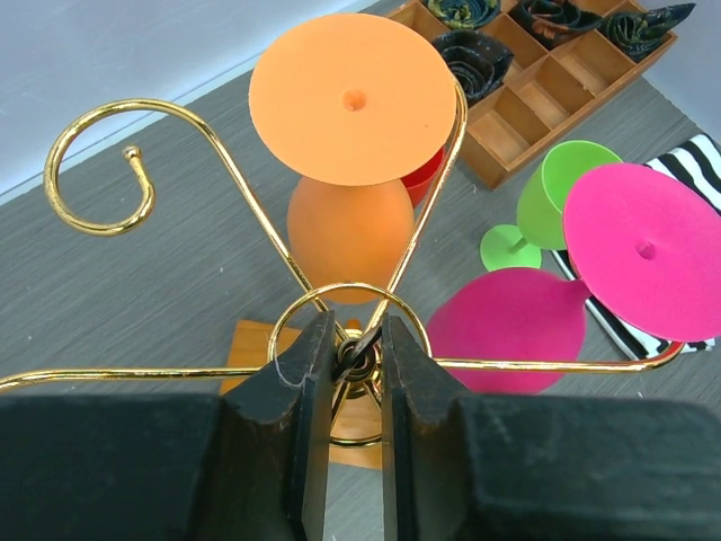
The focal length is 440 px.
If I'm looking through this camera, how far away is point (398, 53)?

Estimated at 16.6 centimetres.

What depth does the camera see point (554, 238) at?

The camera is 39.4 centimetres from point (554, 238).

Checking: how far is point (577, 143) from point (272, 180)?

Approximately 32.8 centimetres.

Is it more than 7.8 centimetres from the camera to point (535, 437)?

No.

